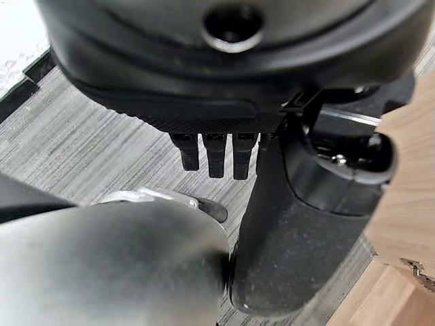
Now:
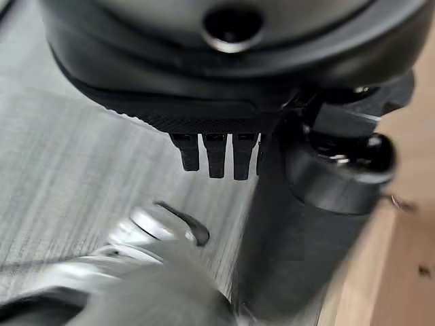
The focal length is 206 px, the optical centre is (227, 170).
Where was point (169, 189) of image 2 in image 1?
[218, 185]
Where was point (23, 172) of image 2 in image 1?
[120, 126]
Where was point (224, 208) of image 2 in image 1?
hidden
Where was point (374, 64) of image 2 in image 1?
on the gripper
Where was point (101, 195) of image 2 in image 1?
[166, 167]
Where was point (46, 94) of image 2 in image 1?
hidden
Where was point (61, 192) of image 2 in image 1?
[139, 152]
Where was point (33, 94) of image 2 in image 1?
hidden
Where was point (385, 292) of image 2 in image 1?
out of view
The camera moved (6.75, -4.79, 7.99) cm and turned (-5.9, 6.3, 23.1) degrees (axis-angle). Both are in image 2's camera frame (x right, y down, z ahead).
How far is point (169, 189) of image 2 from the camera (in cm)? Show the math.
In image 1: (218, 185)
Lens distortion: small
With the camera's turn undone = (218, 185) rotated by (5.9, -6.3, -23.1) degrees = (198, 171)
Disparity in x = 198 - 169 = 29 px
Pixels from centre = 198 - 227 = -29 px
Depth = (focal length × move right - pixels from centre × move ahead) / disparity = (206 × 6.75 - (-29) × 7.99) / 29 = (1390.5 - (-231.71)) / 29 = 1622.21 / 29 = 55.9 cm
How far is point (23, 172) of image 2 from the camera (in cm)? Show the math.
In image 1: (120, 126)
Lens distortion: small
With the camera's turn undone = (120, 126) rotated by (5.9, -6.3, -23.1) degrees = (74, 155)
Disparity in x = 74 - 23 = 51 px
Pixels from centre = 74 - 227 = -153 px
Depth = (focal length × move right - pixels from centre × move ahead) / disparity = (206 × 6.75 - (-153) × 7.99) / 51 = (1390.5 - (-1222.47)) / 51 = 2612.97 / 51 = 51.2 cm
